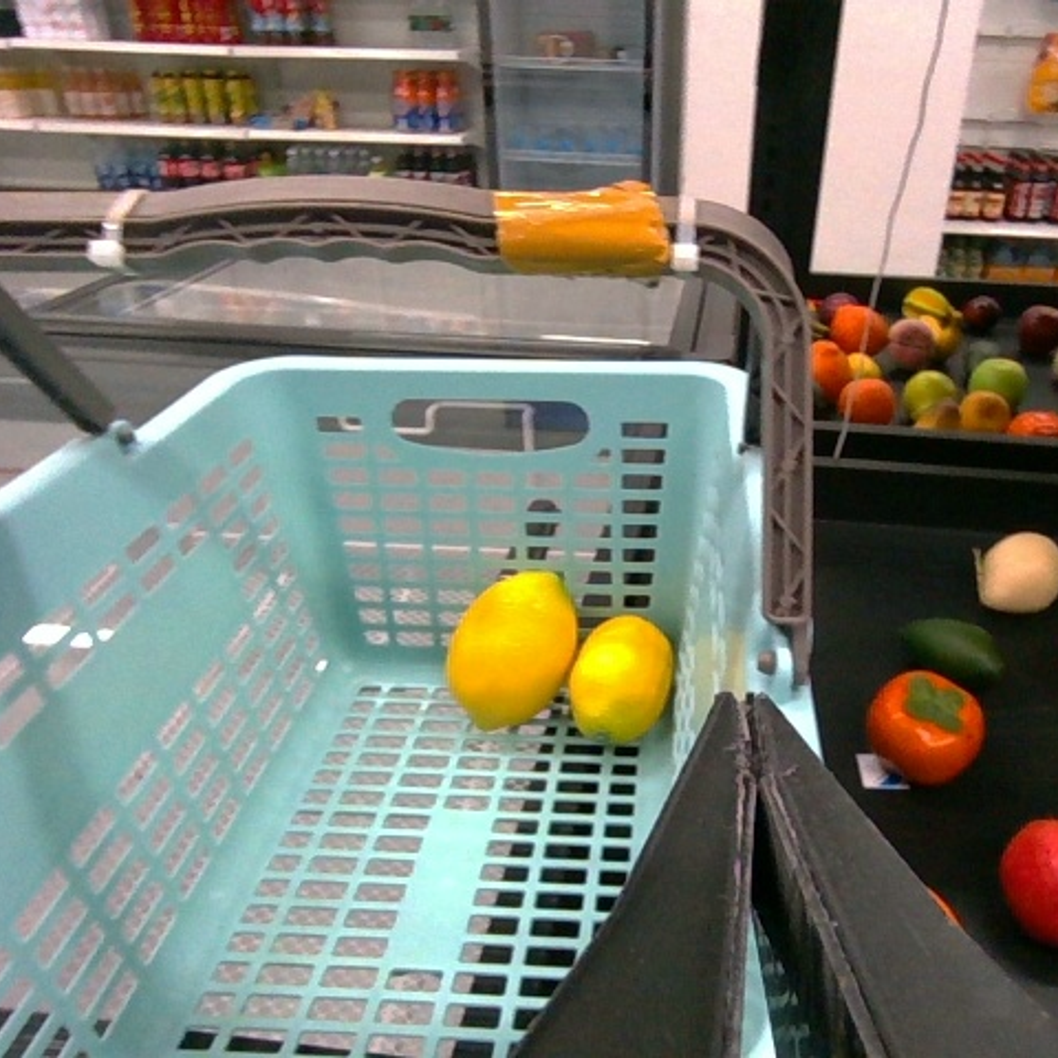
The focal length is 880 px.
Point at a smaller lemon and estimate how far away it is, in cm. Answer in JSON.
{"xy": [622, 677], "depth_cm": 45.8}
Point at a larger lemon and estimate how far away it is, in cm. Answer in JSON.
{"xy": [512, 649], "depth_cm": 46.0}
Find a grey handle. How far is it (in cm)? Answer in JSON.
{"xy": [785, 441], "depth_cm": 24.4}
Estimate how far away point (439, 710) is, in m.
0.509
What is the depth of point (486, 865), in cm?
42.0
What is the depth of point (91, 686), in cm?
34.1
